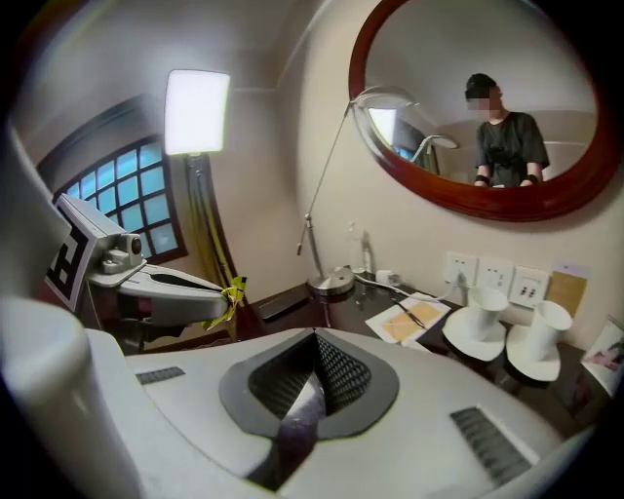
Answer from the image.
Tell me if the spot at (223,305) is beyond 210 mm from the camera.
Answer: no
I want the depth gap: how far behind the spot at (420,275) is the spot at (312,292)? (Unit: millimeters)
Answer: 125 mm
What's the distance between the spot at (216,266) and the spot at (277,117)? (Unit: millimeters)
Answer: 1309 mm
